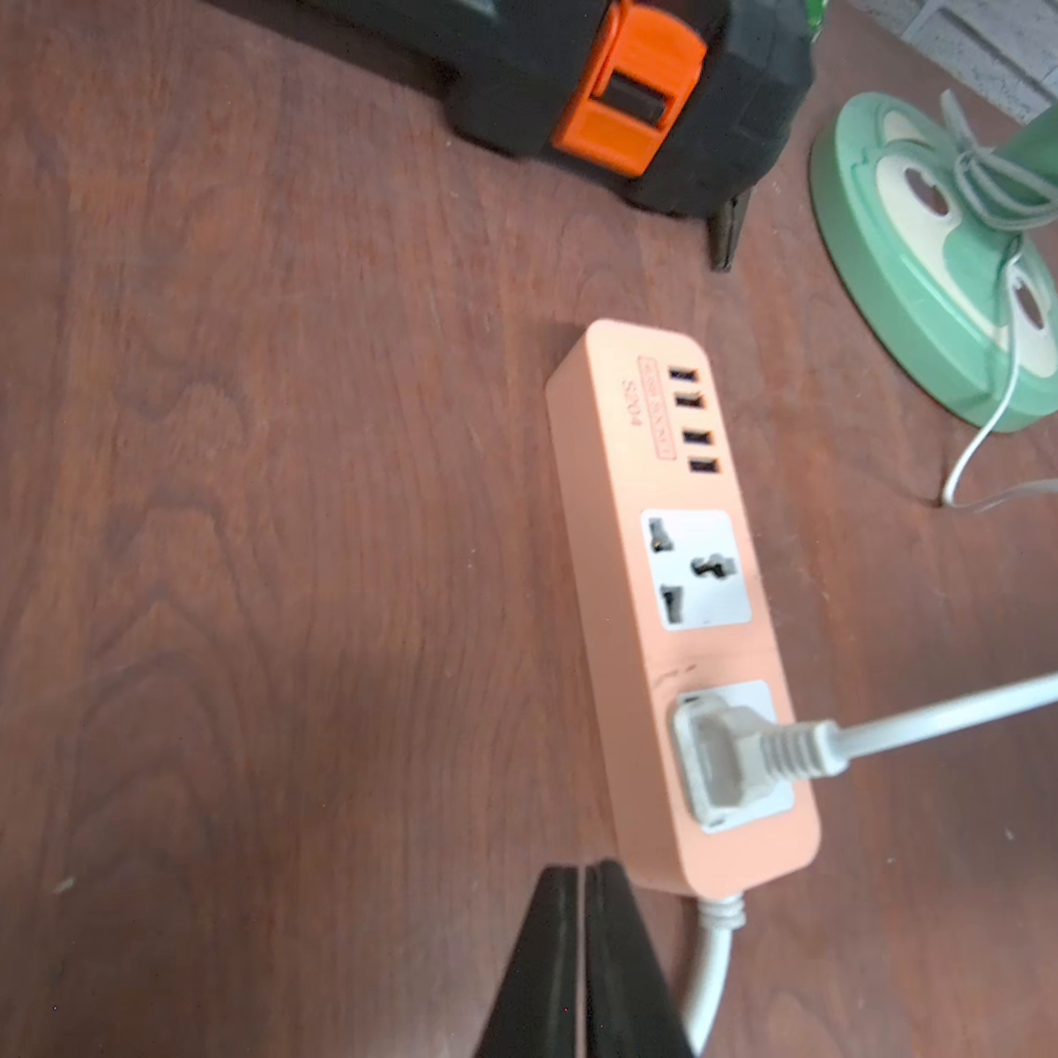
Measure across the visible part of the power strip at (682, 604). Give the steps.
Actual size ≈ 5.4 cm
Endpoints: (581, 622), (763, 591)
Apparent size = √((763 − 581)² + (622 − 591)²) = 185 px
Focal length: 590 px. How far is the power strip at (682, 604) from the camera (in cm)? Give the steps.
Depth = focal length × actual size / apparent size = 590 × 5.4 / 185 = 17.2 cm
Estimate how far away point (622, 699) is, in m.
0.163
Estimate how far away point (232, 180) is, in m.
0.169
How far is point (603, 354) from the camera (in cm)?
18.0
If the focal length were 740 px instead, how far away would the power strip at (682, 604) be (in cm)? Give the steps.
Depth = focal length × actual size / apparent size = 740 × 5.4 / 185 = 21.6 cm
